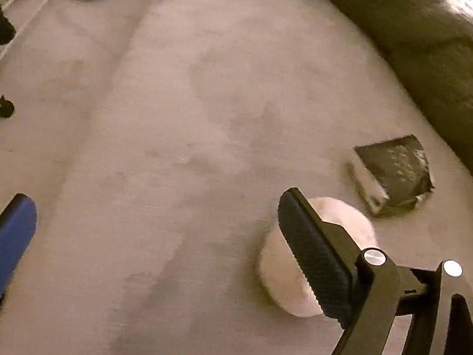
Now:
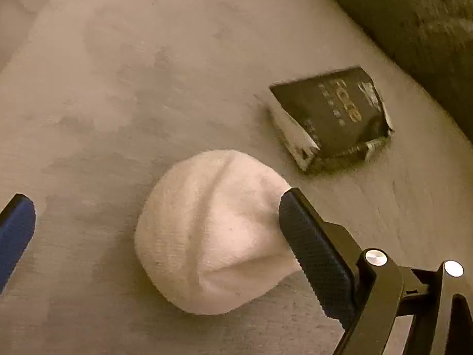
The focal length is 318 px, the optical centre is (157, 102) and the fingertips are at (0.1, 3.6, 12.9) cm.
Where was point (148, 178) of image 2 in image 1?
[267, 216]
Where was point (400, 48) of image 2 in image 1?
[442, 120]
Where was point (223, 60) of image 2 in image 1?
[312, 118]
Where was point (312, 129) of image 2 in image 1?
[384, 184]
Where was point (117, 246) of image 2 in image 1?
[247, 270]
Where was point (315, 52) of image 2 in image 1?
[381, 118]
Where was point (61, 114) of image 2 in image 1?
[188, 155]
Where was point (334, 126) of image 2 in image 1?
[398, 182]
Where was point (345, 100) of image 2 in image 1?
[405, 163]
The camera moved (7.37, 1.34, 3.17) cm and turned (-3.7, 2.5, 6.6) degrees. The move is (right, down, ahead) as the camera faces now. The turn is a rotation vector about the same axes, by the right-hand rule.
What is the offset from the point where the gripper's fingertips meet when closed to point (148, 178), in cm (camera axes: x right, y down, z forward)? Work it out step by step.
Match in image 1: (267, 216)
Lens distortion: too large to triangulate
Depth by eye ≈ 15.8 cm
Right of the camera = (x - centre x) · depth / focal length = (148 - 157) · 15.8 / 318 = -0.4 cm
Down from the camera = (y - centre y) · depth / focal length = (178 - 102) · 15.8 / 318 = 3.8 cm
From the fingertips = (right, down, depth) - fingertips = (-0.4, 3.8, 15.8) - (0.1, 3.6, 12.9) = (-0.5, 0.2, 2.9) cm
If I closed now, would that point be between the fingertips? no
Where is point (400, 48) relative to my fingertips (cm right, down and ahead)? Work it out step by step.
Match in image 1: (442, 120)
Lens distortion: too large to triangulate
Depth by eye ≈ 18.9 cm
Right of the camera ≈ 18.8 cm
Down from the camera ≈ -4.2 cm
From the fingertips = (right, down, depth) - fingertips = (18.8, -4.2, 18.9) - (0.1, 3.6, 12.9) = (18.7, -7.8, 6.0) cm
If I closed now, would that point be between the fingertips? no
